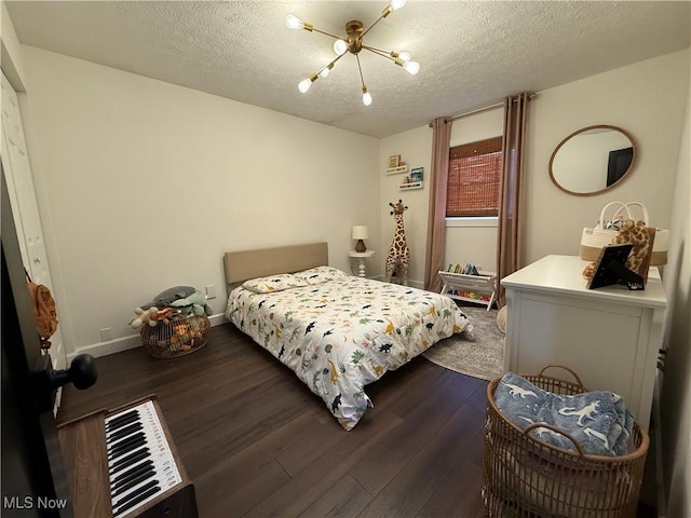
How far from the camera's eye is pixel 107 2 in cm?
166

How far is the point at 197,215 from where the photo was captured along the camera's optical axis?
285 centimetres

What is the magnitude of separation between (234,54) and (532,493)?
9.99 ft

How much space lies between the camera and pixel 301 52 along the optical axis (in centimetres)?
217

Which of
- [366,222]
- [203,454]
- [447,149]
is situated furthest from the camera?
[366,222]

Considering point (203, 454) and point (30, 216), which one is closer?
point (203, 454)

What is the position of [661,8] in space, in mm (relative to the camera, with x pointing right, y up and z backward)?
(1986, 1578, -1788)

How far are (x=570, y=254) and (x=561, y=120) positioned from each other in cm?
136

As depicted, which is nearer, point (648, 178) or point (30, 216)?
point (30, 216)

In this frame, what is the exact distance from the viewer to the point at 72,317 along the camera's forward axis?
7.59 feet

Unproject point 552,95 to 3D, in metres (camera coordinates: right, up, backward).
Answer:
(2.11, 1.67, -2.90)

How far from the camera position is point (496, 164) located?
337cm

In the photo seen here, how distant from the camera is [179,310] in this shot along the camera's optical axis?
8.07ft

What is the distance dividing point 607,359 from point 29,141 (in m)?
3.66

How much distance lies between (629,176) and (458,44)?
1990mm

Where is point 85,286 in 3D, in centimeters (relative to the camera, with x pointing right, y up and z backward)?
(-214, -23, -235)

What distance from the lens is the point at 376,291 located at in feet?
8.93

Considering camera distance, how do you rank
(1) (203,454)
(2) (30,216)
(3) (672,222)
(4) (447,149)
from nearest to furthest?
(1) (203,454) → (2) (30,216) → (3) (672,222) → (4) (447,149)

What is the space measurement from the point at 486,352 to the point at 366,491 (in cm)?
157

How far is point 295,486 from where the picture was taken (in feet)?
4.16

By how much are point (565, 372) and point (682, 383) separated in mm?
370

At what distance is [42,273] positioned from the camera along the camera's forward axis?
194 cm

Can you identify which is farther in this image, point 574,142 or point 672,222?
point 574,142
